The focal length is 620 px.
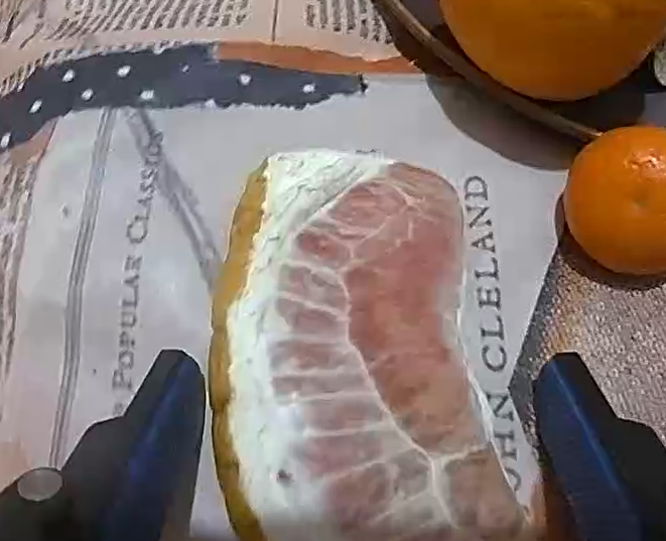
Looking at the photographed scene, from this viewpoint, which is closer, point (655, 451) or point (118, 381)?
point (655, 451)

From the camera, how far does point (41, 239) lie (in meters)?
0.129

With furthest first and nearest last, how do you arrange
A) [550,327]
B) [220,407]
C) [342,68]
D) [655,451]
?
1. [342,68]
2. [550,327]
3. [220,407]
4. [655,451]

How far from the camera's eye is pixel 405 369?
0.106m

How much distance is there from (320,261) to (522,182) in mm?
60

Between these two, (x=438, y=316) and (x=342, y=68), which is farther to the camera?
(x=342, y=68)

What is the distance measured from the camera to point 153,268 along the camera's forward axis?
0.128 m

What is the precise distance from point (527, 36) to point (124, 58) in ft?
0.338

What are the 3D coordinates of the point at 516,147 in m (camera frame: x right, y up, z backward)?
(0.047, 0.031, -0.151)

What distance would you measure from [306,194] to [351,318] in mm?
31

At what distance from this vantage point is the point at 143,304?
0.125 meters

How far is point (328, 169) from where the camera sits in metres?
0.133

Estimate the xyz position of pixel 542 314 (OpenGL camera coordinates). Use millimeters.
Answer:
(45, -10, -128)

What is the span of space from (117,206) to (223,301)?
4.0 centimetres

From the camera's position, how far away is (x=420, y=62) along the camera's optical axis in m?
0.165

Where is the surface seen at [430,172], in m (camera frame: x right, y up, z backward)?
(0.022, 0.022, -0.139)

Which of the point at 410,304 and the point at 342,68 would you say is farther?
the point at 342,68

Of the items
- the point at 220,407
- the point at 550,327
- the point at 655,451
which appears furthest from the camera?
the point at 550,327

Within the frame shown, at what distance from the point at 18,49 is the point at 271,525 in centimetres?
15.5

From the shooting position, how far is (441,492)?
0.095m

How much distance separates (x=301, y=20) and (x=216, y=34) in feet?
0.081

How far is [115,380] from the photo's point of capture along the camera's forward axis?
0.387 feet

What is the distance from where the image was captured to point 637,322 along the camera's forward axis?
0.412 ft
